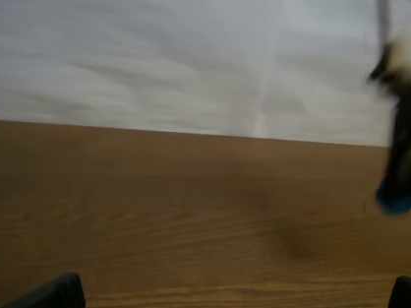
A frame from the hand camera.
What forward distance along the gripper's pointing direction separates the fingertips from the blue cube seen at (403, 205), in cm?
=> The blue cube seen at (403, 205) lies ahead of the gripper tips, along the gripper axis, by 18.1 cm.
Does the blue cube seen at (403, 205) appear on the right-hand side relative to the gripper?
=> Yes.
